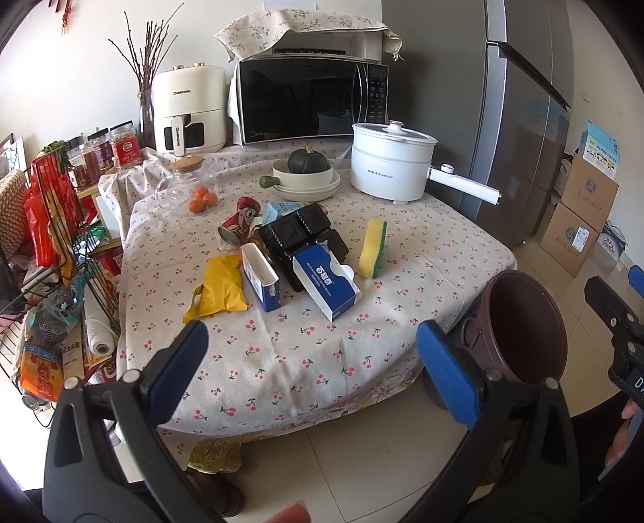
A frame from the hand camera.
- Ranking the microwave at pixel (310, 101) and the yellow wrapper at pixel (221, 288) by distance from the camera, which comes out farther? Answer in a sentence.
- That's the microwave.
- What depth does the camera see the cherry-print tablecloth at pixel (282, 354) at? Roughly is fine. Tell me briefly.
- Roughly 28 centimeters.
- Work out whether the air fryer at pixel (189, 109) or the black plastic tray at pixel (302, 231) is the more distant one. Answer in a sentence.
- The farther one is the air fryer.
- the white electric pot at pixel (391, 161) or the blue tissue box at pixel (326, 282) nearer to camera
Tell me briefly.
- the blue tissue box
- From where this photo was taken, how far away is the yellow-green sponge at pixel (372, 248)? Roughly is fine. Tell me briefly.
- Maybe 34 centimeters.
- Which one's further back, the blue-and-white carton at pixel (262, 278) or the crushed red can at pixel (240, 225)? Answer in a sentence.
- The crushed red can is farther.
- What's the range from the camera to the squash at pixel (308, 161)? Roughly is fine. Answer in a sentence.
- It's 56 centimeters away.
